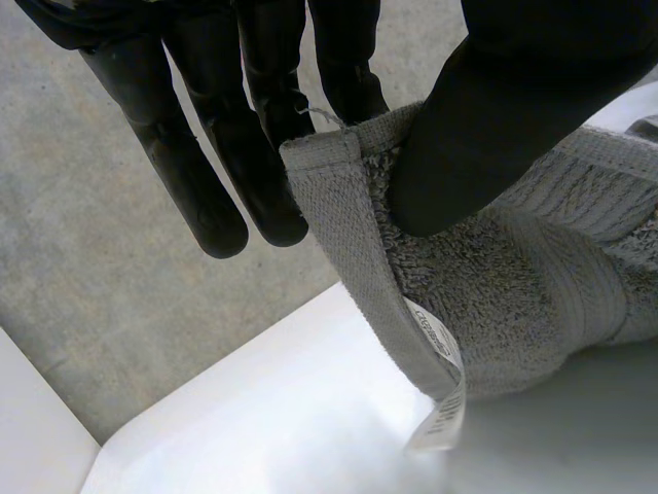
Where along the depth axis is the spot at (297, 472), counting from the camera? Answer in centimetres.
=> 32.0 centimetres
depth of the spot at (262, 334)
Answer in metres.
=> 0.671 metres
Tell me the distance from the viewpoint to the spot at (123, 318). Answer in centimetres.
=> 62.5 centimetres
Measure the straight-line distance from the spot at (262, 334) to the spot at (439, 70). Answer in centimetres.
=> 57.5 centimetres
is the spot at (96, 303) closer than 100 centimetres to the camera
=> yes
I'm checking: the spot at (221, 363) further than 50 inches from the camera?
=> no
